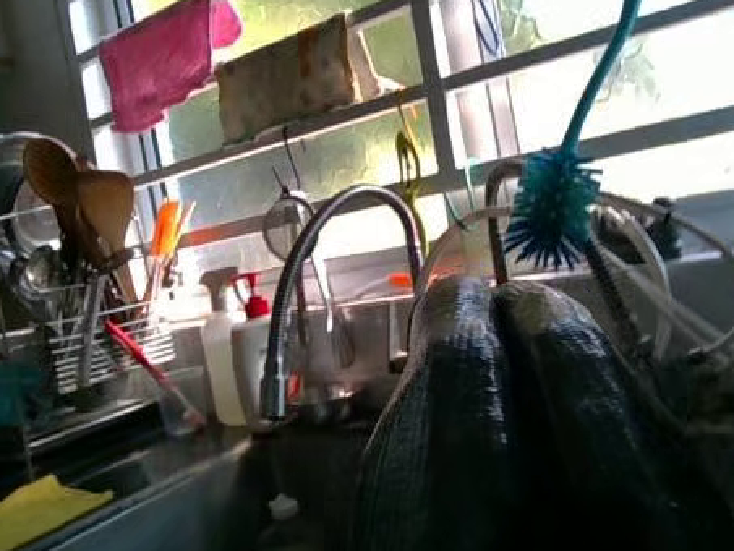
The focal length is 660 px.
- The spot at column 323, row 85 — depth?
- ~79.4 cm.
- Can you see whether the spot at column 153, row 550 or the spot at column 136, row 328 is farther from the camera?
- The spot at column 136, row 328.
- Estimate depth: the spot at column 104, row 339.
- ~87.3 cm.
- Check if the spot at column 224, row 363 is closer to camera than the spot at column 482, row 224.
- No.
